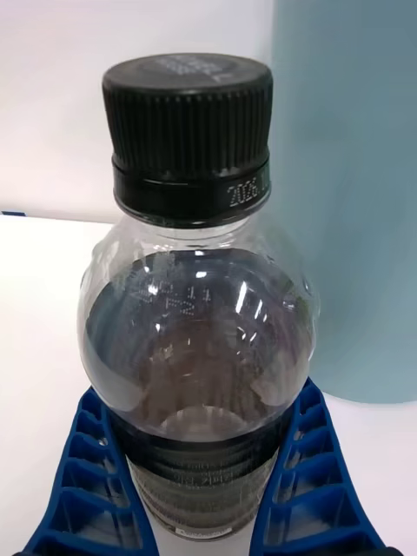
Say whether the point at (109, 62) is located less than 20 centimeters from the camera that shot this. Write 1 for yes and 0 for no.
0
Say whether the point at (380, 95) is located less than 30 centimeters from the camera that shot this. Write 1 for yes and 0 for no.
1
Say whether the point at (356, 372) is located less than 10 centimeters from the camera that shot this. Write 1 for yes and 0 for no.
0
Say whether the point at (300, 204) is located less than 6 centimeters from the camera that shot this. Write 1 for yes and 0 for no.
0
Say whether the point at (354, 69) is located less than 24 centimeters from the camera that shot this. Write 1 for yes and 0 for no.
1
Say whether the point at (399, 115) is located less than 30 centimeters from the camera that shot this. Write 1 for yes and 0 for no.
1
